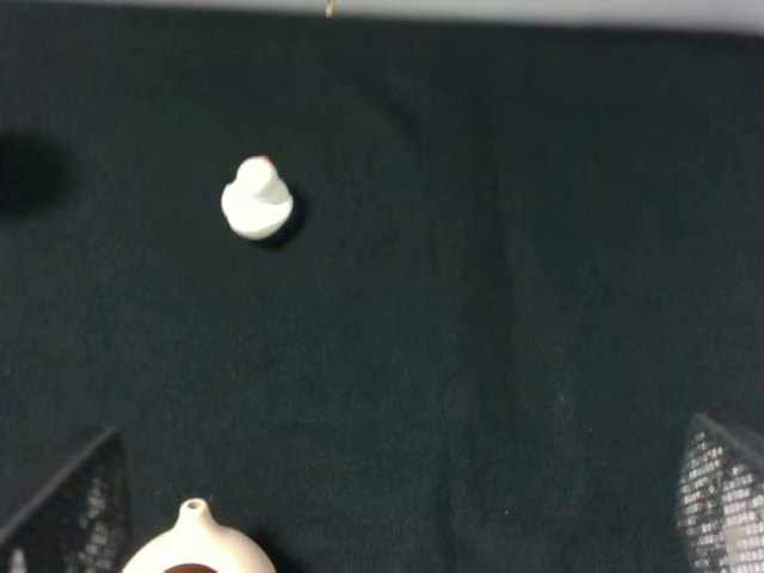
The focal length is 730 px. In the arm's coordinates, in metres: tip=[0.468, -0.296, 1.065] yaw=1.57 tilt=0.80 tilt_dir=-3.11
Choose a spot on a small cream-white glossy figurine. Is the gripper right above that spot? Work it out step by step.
Small cream-white glossy figurine: at (197, 546)
Spot straight below the gripper: (387, 561)
Offset right in the picture: about -0.095 m
Offset up in the picture: about 0.005 m
Picture right, in the arm's axes = (cos(yaw), sin(yaw)) = (cos(1.57), sin(1.57)) = (0.001, 1.000)
Picture up, in the arm's axes = (-sin(yaw), cos(yaw)) = (-1.000, 0.001)
Move = offset right * picture right + offset up * picture up = -0.095 * (0.001, 1.000) + 0.005 * (-1.000, 0.001) = (-0.005, -0.095) m
Goal = tip + move = (0.468, -0.296) + (-0.005, -0.095) = (0.463, -0.391) m
Length of the move = sqrt((-0.005)^2 + (-0.095)^2) = 0.095 m
Lined up (within 0.02 m)? 0.095 >= 0.02, so no
